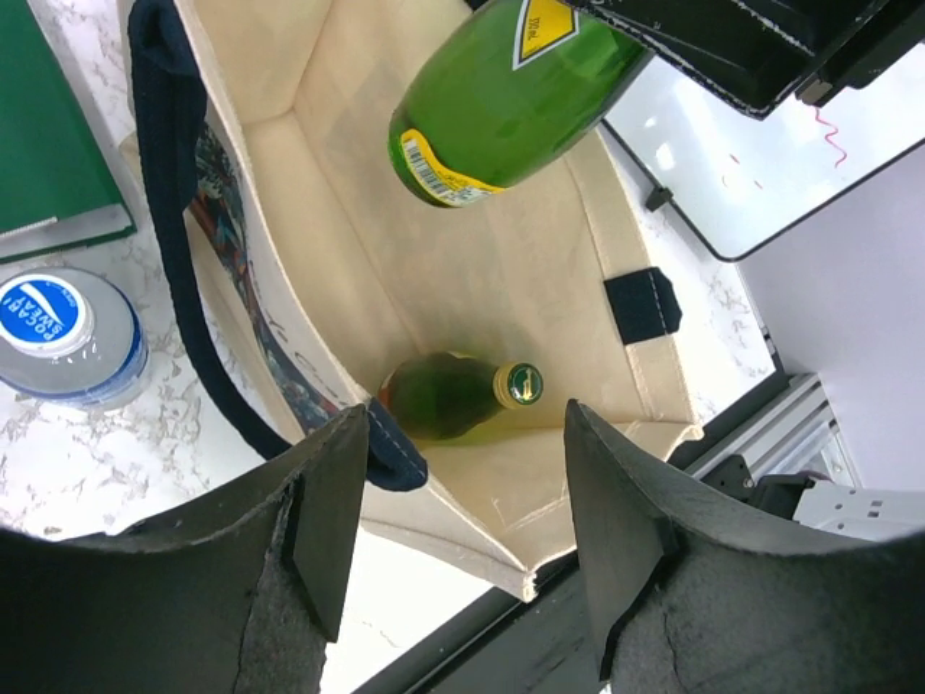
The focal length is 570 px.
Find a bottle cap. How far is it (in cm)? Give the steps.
Pixel: (46, 318)
Endpoints: (46, 273), (46, 357)
Size in the image = 357 − 273 = 84 px
Physical size ≈ 3.2 cm
Depth = focal length × physical size / size in the image = 570 × 3.2 / 84 = 21.7 cm
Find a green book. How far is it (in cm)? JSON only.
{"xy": [59, 194], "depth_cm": 33.7}
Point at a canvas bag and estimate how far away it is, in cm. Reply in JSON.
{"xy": [333, 278], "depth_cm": 47.3}
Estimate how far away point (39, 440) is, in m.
0.373
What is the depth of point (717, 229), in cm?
66.1
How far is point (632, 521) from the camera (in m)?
0.087
